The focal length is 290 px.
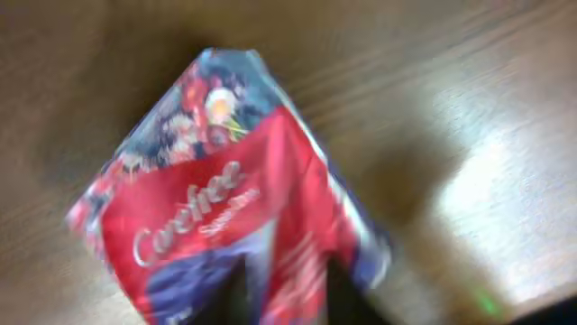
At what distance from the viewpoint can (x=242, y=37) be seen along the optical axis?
0.170 metres

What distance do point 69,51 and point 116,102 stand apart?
0.113 feet

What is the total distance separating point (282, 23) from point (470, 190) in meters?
0.197

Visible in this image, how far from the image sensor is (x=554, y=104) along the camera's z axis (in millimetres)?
218

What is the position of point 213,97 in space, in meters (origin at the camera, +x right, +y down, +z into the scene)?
(-0.035, -0.030, 0.136)

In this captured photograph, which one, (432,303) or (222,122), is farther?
(432,303)

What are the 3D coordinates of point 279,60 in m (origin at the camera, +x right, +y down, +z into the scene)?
(-0.006, -0.062, 0.178)

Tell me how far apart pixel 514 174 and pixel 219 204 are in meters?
0.238

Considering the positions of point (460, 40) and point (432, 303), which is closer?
point (460, 40)

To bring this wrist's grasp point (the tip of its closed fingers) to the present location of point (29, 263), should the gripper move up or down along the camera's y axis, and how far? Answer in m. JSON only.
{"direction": "down", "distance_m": 0.038}

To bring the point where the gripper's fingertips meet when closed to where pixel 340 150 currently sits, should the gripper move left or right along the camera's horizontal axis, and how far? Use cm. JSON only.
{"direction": "right", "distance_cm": 3.7}

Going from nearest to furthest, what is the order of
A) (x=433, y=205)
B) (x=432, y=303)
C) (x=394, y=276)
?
(x=433, y=205), (x=394, y=276), (x=432, y=303)

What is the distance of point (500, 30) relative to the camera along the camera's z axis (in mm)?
190

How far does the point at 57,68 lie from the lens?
0.534 feet

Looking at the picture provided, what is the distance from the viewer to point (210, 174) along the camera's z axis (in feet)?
0.482

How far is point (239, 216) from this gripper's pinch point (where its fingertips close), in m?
0.062

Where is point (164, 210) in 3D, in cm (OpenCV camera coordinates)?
(-6.4, 2.4, 14.9)

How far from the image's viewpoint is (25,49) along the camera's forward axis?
15.7 cm

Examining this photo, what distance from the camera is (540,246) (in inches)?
10.93

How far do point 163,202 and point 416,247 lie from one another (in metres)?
0.212

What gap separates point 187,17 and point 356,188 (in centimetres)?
15.8

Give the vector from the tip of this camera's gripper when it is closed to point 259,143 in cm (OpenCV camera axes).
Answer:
(-1.4, -4.4, 4.8)

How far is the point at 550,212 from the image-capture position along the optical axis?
0.261 meters

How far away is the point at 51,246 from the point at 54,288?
3.9 centimetres

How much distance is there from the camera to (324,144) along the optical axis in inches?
8.02

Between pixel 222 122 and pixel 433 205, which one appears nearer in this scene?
pixel 222 122

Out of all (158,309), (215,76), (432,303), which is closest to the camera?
(215,76)
